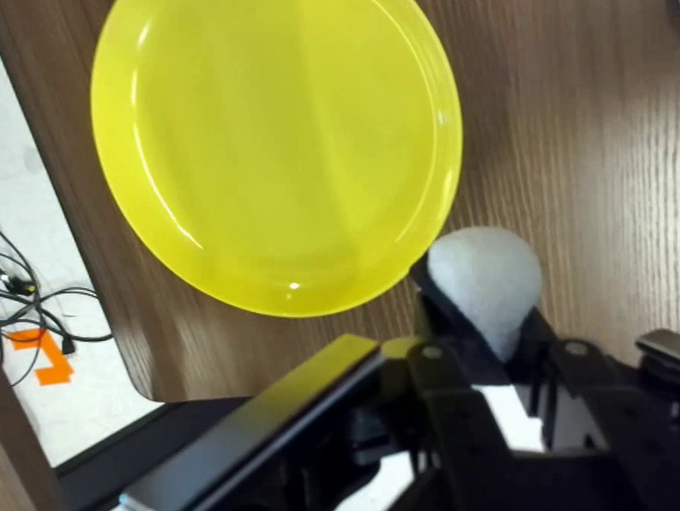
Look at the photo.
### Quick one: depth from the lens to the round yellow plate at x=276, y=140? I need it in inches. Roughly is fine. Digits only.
11

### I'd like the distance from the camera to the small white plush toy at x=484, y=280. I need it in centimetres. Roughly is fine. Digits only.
14

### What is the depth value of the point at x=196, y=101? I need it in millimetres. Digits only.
295

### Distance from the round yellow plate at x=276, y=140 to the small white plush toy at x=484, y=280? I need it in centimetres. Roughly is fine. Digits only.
18

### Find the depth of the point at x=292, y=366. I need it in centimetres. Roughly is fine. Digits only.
34

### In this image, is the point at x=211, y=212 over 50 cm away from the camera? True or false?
False

